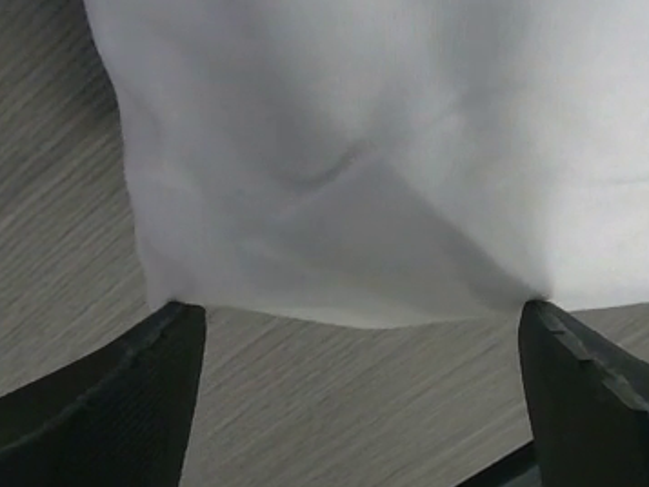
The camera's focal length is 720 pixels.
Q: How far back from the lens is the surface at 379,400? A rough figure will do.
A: 0.26 meters
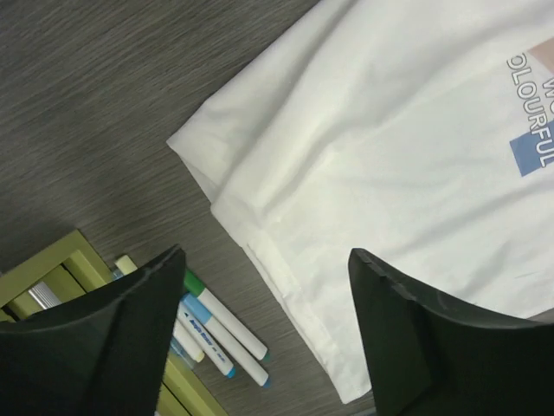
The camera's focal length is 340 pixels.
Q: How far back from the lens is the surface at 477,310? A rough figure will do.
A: 0.08 meters
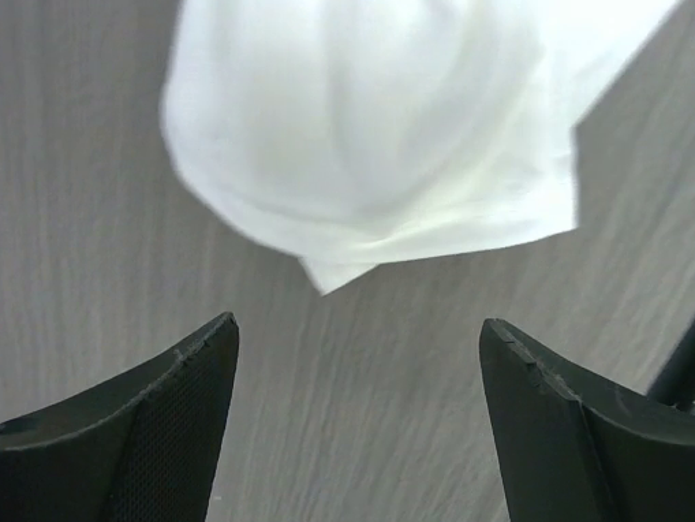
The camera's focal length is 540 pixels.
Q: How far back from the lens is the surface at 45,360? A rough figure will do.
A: 0.30 meters
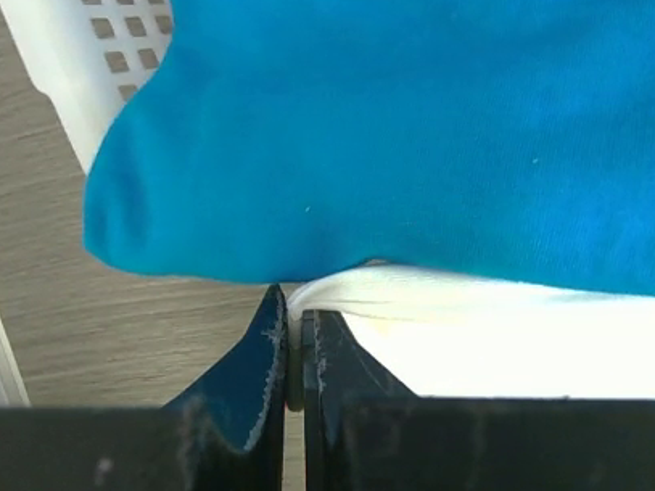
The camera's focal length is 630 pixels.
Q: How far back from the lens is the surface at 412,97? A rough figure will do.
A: 0.14 meters
